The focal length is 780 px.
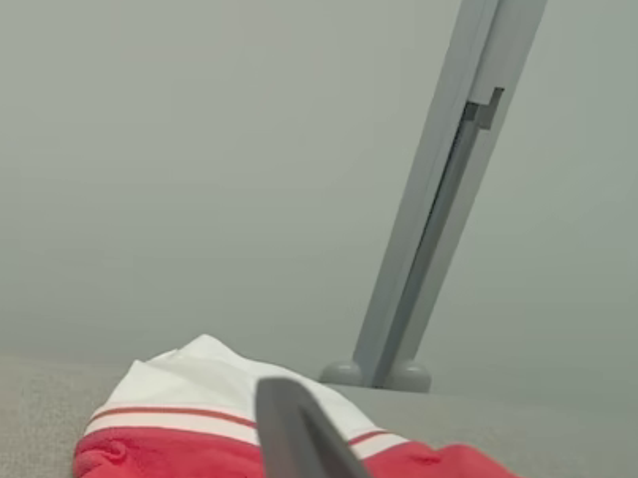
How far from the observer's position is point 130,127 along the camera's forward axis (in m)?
0.642

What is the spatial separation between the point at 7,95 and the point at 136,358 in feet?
0.874

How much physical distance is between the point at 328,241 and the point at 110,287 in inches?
7.94

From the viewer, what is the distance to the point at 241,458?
30.7 centimetres

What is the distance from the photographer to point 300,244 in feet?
2.364

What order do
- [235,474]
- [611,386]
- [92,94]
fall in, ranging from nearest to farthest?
[235,474], [92,94], [611,386]

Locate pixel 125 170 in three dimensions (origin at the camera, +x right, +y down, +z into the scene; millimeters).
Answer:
(-161, -60, 652)

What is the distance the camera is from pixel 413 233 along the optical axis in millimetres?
753

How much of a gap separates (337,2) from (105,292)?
12.09 inches

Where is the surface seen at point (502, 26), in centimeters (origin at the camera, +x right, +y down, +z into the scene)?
(14.4, -17.2, 71.4)

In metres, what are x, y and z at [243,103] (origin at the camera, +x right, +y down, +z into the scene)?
(-0.063, -0.112, 0.663)

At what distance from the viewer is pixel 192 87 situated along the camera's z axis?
647 mm

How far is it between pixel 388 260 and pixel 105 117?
0.293 meters

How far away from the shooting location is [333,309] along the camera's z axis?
0.754 metres

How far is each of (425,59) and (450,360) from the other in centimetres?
29.8

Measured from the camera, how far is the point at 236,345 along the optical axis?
737mm

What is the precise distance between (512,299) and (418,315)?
9.1 cm

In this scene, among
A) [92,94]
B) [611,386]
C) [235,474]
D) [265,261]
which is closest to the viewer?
[235,474]

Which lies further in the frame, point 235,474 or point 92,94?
point 92,94

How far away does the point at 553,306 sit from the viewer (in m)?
0.823

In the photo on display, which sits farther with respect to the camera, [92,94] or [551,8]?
[551,8]

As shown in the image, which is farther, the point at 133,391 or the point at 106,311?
the point at 106,311

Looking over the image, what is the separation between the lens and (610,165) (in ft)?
2.565
